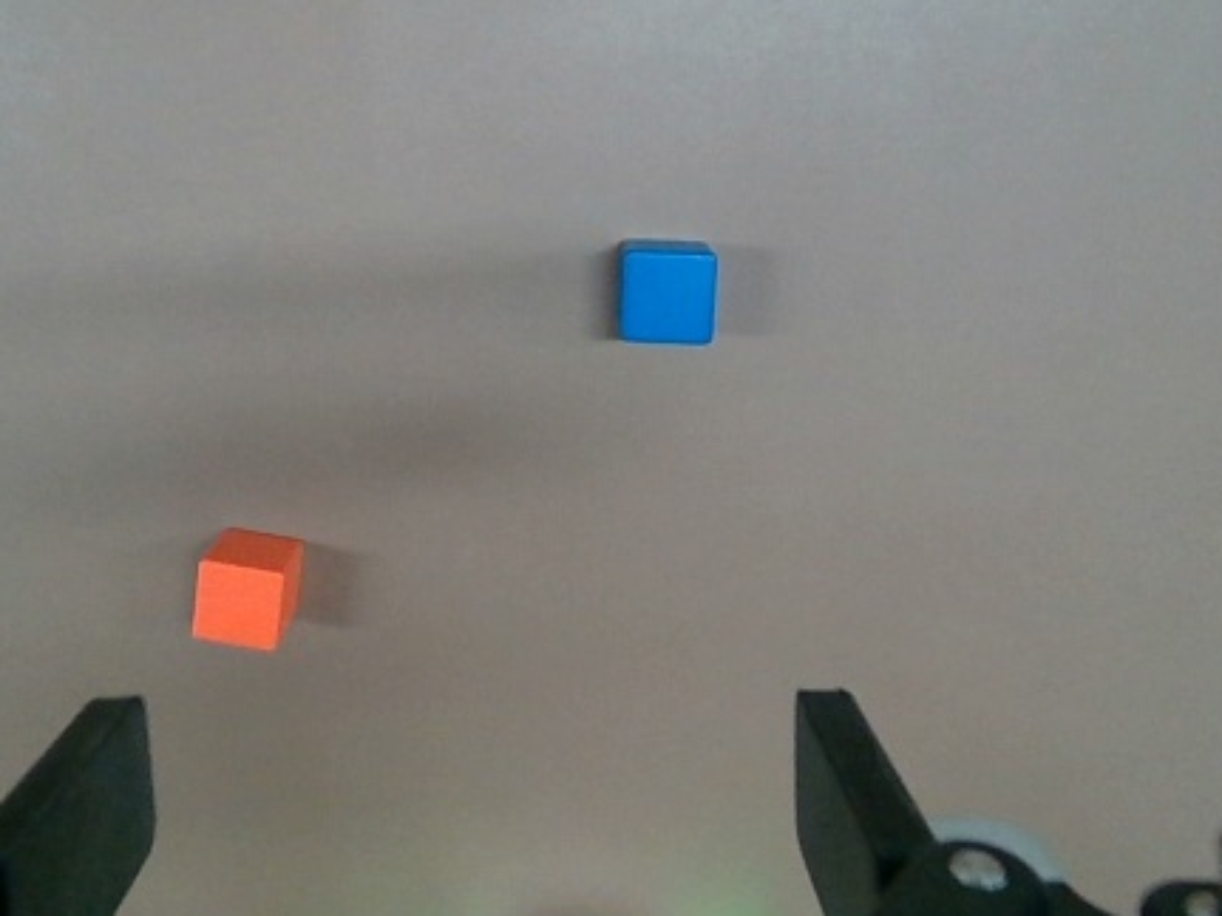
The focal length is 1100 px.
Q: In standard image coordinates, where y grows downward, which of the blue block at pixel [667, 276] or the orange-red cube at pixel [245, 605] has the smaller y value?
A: the blue block
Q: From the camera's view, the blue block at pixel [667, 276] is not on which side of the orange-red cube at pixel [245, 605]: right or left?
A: left
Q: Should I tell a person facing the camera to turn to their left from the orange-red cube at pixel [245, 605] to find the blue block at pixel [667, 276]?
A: yes
